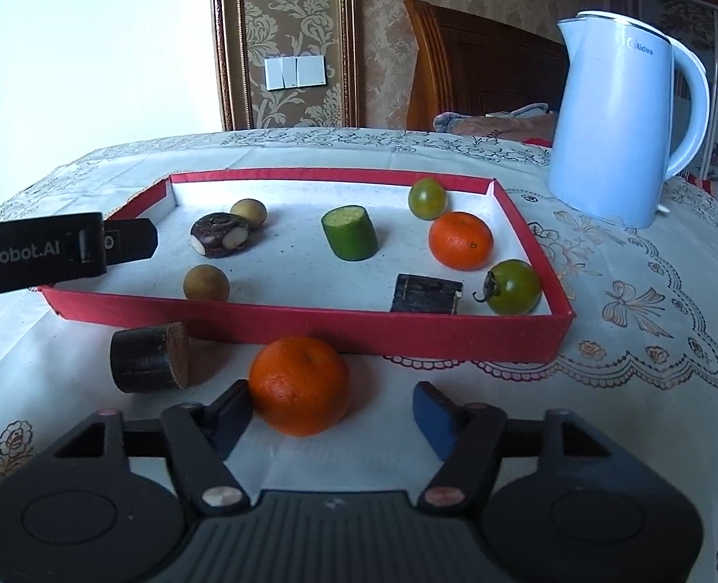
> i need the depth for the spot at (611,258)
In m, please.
0.277
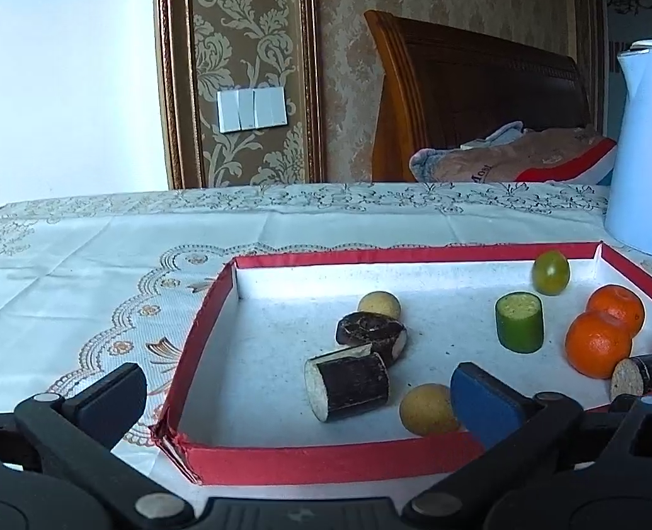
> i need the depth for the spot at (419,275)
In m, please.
0.362
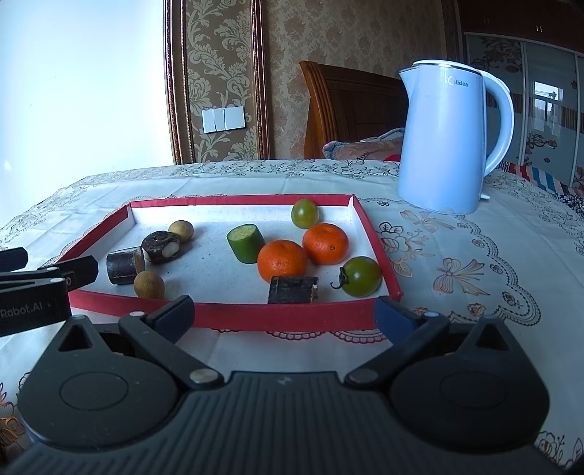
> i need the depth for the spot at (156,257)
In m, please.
0.264
